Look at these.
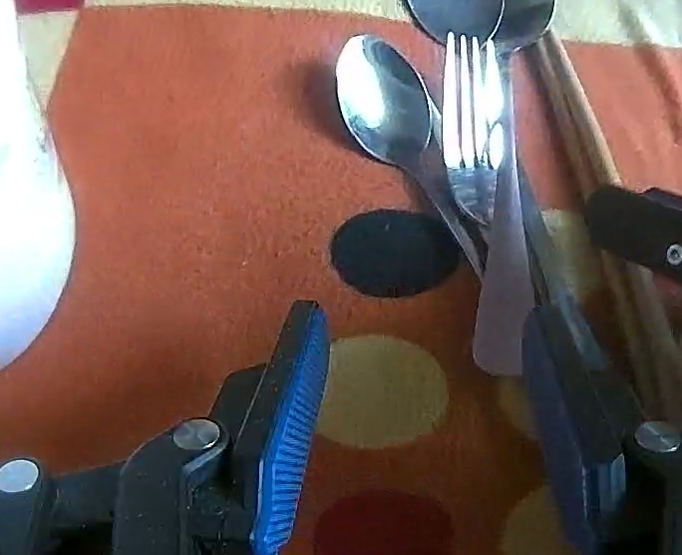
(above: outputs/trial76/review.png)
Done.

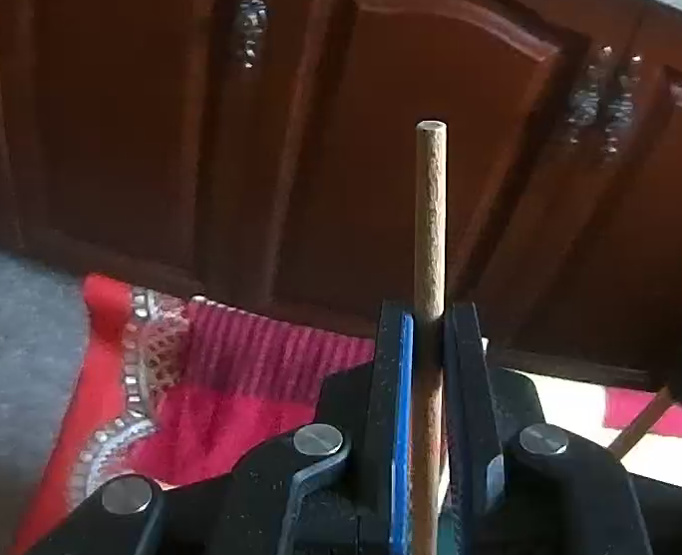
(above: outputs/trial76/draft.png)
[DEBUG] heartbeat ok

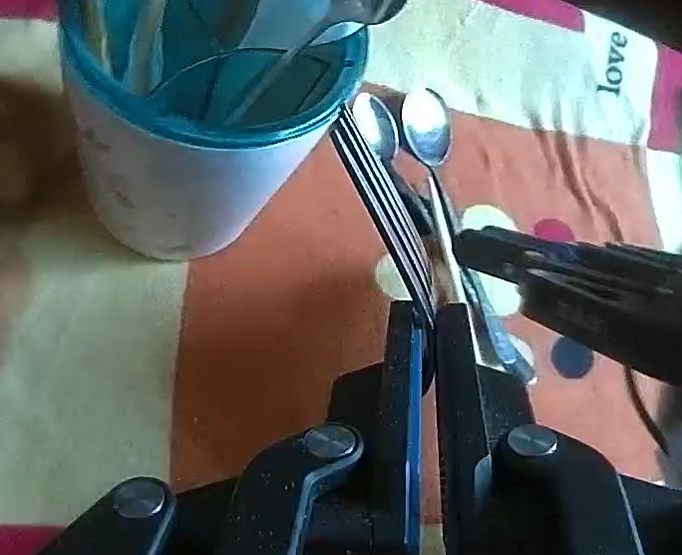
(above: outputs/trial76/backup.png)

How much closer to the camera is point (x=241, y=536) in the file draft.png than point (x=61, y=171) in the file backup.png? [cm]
21.0

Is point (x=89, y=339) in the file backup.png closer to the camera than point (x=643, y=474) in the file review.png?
no

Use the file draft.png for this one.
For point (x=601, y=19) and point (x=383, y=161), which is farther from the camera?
point (x=383, y=161)

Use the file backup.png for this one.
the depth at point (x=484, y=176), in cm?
38.5

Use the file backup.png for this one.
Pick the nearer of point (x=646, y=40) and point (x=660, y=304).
point (x=660, y=304)

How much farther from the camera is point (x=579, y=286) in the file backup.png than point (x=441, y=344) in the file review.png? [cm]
4.7

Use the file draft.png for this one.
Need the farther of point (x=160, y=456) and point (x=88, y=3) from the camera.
point (x=88, y=3)

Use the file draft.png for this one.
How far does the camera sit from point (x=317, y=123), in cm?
73.7

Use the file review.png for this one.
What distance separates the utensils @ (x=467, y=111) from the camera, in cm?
18.6

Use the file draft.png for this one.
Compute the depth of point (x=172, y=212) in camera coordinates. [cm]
88.3

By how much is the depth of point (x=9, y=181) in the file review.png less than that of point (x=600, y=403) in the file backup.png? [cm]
22.7

